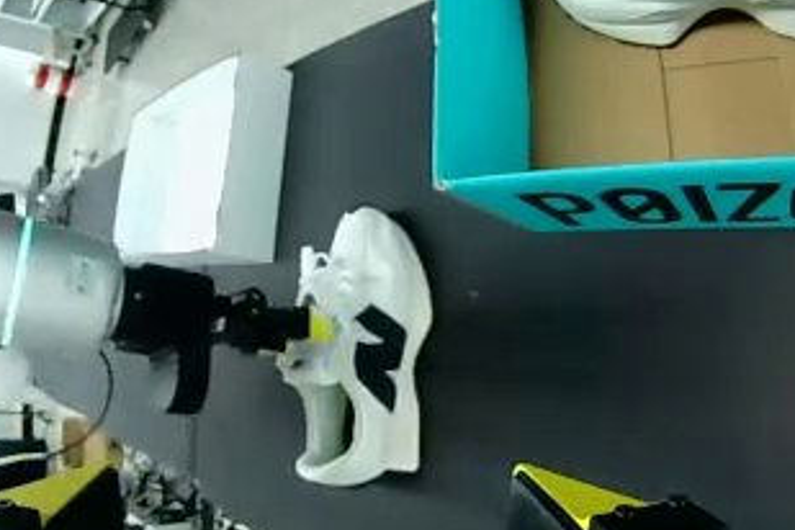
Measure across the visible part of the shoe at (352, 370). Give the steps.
Actual size ≈ 28.3 cm
Opposite edges: (342, 483), (367, 209)
Apparent size = √((367 - 342)² + (483 - 209)²) = 275 px
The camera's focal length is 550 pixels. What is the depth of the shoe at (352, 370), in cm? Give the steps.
Distance from the camera = focal length × actual size / apparent size = 550 × 28.3 / 275 = 56.6 cm
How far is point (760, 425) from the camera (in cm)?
30.4
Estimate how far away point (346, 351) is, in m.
0.51
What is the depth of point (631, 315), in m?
0.40
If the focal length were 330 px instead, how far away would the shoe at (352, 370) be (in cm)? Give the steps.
Distance from the camera = focal length × actual size / apparent size = 330 × 28.3 / 275 = 34.0 cm
